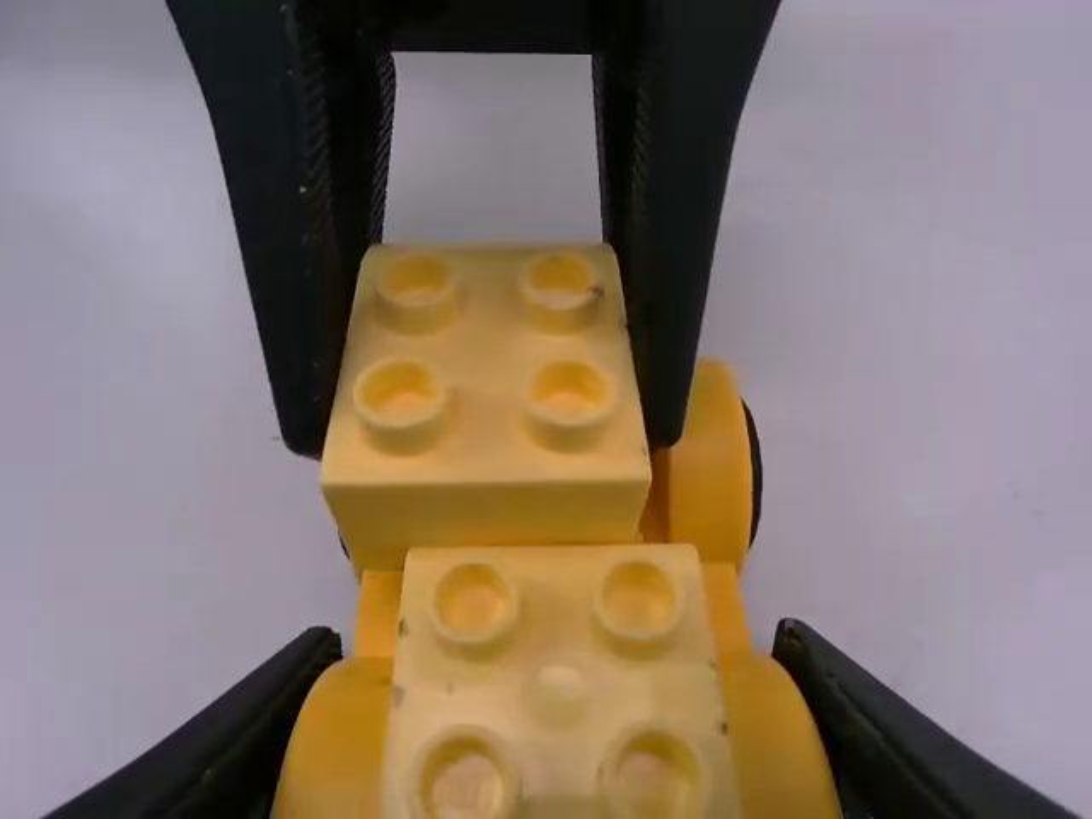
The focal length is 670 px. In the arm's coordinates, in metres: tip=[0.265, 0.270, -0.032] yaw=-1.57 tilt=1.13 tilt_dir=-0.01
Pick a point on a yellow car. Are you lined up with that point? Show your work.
Yellow car: pixel (336, 743)
Where the gripper would land, going straight down: (553, 662)
Gap right in the picture ≈ -0.022 m
Gap up in the picture ≈ -0.016 m
Picture right, in the arm's axes = (cos(yaw), sin(yaw)) = (cos(-1.57), sin(-1.57)) = (0.001, -1.000)
Picture up, in the arm's axes = (-sin(yaw), cos(yaw)) = (1.000, 0.001)
Move = gap right × picture right + gap up × picture up = -0.022 × (0.001, -1.000) + (-0.016) × (1.000, 0.001) = (-0.016, 0.022) m
Goal = tip + move = (0.265, 0.270) + (-0.016, 0.022) = (0.249, 0.292) m
Distance to move = √((-0.016)² + 0.022²) = 0.027 m
Lined up (within 0.02 m)? 0.027 ≥ 0.02, so no
